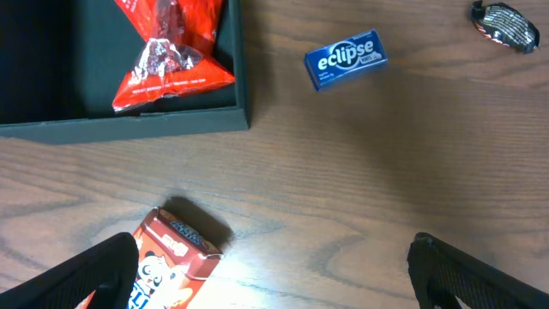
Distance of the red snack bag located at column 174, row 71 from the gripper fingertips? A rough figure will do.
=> 0.20 m.
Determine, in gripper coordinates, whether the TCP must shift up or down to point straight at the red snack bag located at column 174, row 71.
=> Up.
